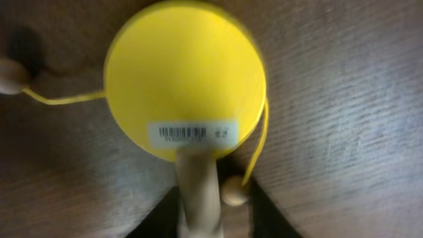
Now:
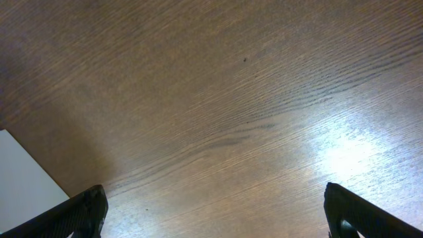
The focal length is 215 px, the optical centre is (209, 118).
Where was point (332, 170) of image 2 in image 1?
out of view
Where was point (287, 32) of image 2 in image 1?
out of view
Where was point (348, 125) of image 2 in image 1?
out of view
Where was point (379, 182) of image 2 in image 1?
out of view
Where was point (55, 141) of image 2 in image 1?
out of view
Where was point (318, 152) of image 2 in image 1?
out of view
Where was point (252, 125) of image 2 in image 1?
out of view
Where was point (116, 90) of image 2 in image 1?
out of view
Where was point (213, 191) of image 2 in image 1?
out of view
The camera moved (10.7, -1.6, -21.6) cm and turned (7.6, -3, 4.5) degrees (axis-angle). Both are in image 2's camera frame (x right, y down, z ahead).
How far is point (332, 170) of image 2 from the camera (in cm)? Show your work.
In image 1: out of view, so can't triangulate
Estimated depth: about 29.3 cm
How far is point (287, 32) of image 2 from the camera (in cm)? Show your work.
In image 1: out of view, so can't triangulate
Estimated depth: about 24.3 cm
